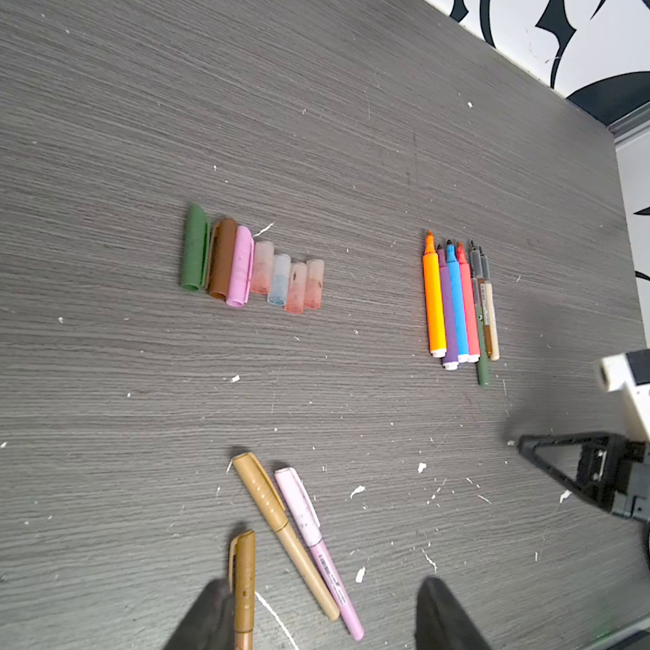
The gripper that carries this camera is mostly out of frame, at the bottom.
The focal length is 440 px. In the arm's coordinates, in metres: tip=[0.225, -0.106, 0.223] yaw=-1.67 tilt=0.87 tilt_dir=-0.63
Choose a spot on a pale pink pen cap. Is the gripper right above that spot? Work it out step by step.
Pale pink pen cap: at (243, 252)
Where the gripper would land: (136, 524)
Gap right in the picture ≈ 0.055 m
Gap up in the picture ≈ 0.179 m
Picture right, in the arm's axes = (cos(yaw), sin(yaw)) = (cos(-1.67), sin(-1.67)) = (-0.099, -0.995)
Picture up, in the arm's axes = (-sin(yaw), cos(yaw)) = (0.995, -0.099)
Move = gap right · picture right + gap up · picture up = 0.055 · (-0.099, -0.995) + 0.179 · (0.995, -0.099) = (0.173, -0.072) m
Goal = tip + move = (0.225, -0.106) + (0.173, -0.072) = (0.398, -0.178) m
Length of the move = √(0.173² + (-0.072)²) = 0.187 m
Lined up (within 0.02 m)? 0.187 ≥ 0.02, so no
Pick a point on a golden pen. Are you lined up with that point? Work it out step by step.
Golden pen: at (256, 478)
Where the gripper would land: (136, 524)
Gap right in the picture ≈ 0.074 m
Gap up in the picture ≈ 0.025 m
Picture right, in the arm's axes = (cos(yaw), sin(yaw)) = (cos(-1.67), sin(-1.67)) = (-0.099, -0.995)
Picture up, in the arm's axes = (-sin(yaw), cos(yaw)) = (0.995, -0.099)
Move = gap right · picture right + gap up · picture up = 0.074 · (-0.099, -0.995) + 0.025 · (0.995, -0.099) = (0.018, -0.076) m
Goal = tip + move = (0.225, -0.106) + (0.018, -0.076) = (0.243, -0.182) m
Length of the move = √(0.018² + (-0.076)²) = 0.078 m
Lined up (within 0.02 m)? 0.078 ≥ 0.02, so no
